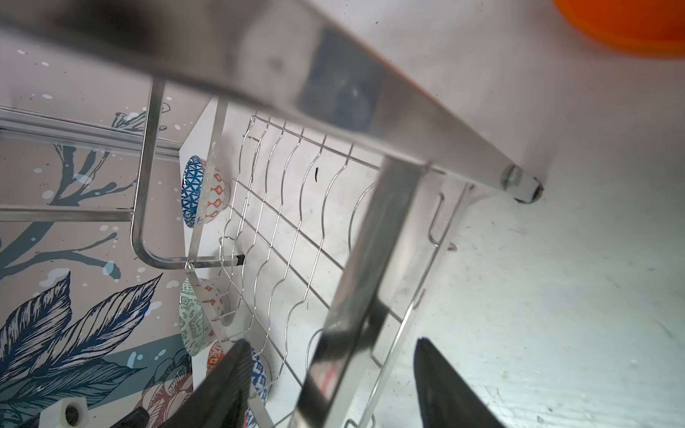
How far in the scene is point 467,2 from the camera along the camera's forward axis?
7.58 inches

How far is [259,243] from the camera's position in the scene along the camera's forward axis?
0.39 meters

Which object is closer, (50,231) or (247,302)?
(247,302)

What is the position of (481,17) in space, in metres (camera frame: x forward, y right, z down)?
(0.186, 0.101, -0.135)

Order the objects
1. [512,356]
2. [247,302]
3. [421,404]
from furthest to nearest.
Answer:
[247,302]
[512,356]
[421,404]

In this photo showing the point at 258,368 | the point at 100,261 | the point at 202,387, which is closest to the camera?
the point at 202,387

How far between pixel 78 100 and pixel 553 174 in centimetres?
78.9

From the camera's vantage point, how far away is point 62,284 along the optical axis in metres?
0.50

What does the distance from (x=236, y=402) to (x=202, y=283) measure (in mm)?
387

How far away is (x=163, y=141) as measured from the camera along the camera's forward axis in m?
0.67

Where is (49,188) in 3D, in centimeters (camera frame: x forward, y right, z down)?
(51.9, -62.5, -5.2)

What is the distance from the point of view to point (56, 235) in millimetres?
507

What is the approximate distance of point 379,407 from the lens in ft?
0.80

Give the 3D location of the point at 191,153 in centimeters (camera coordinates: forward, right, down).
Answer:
(60.2, -36.7, -13.8)

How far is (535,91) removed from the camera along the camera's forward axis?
0.17 metres

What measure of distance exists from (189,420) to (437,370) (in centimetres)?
6.7

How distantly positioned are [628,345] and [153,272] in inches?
30.52

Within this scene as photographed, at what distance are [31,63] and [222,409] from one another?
2.255 feet

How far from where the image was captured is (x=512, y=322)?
0.17 m

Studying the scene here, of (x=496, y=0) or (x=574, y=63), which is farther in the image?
(x=496, y=0)

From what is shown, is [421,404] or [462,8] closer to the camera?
[421,404]

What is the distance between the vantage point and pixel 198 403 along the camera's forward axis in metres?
0.07

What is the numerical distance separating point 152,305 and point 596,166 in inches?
30.54
